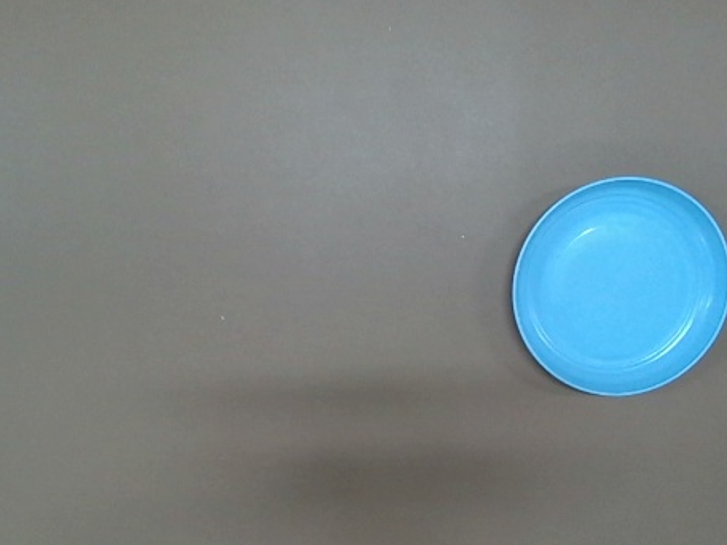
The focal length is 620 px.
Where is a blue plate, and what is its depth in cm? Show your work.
Location: (622, 274)
Endpoints: (622, 177), (622, 394)
Span in the image = 394 - 177 = 217 px
Actual span ~ 19.6 cm
Depth = focal length * actual span / span in the image = 620 * 19.6 / 217 = 56.0 cm
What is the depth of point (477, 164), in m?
0.558
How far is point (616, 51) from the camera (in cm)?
53.9
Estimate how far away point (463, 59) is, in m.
0.542
